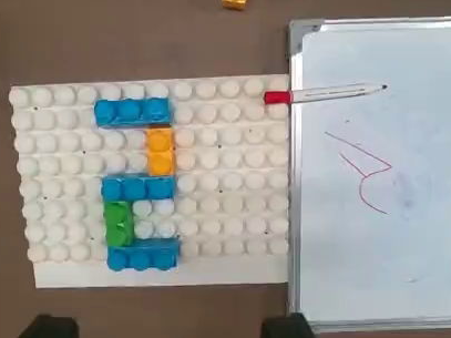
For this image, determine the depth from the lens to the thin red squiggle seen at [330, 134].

58.2 centimetres.

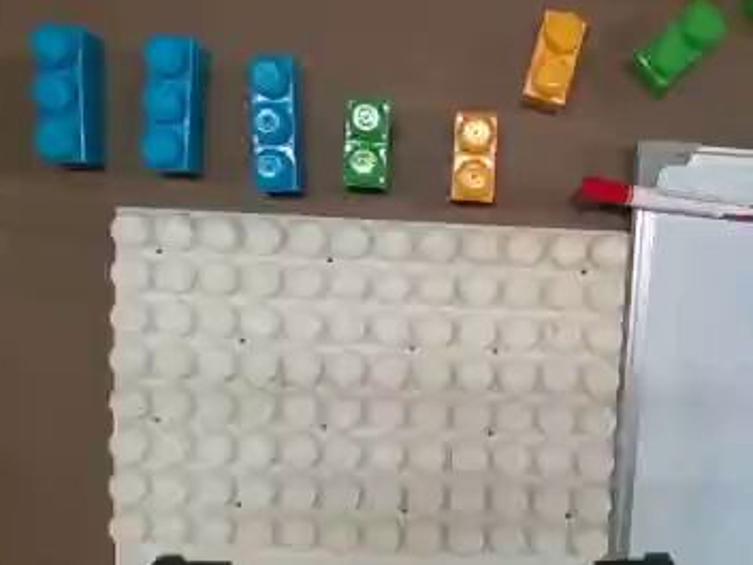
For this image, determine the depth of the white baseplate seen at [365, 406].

61.2 centimetres.

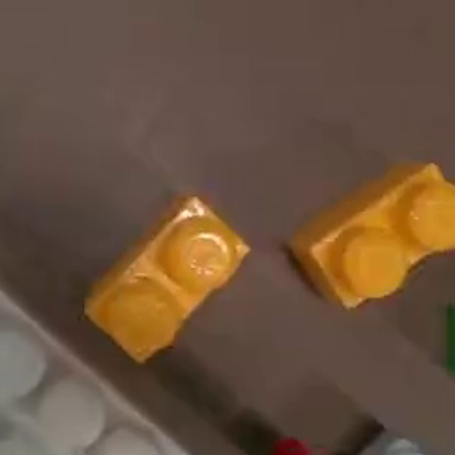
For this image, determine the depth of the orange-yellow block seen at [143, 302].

26.2 centimetres.

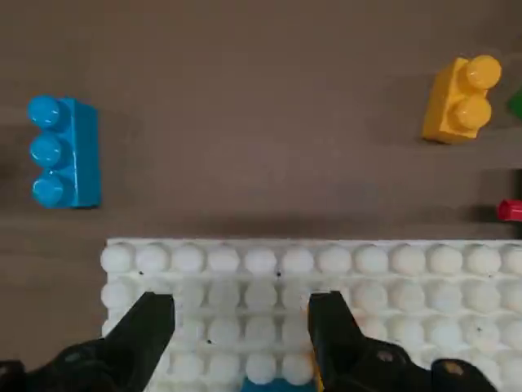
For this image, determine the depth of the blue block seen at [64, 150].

26.0 centimetres.

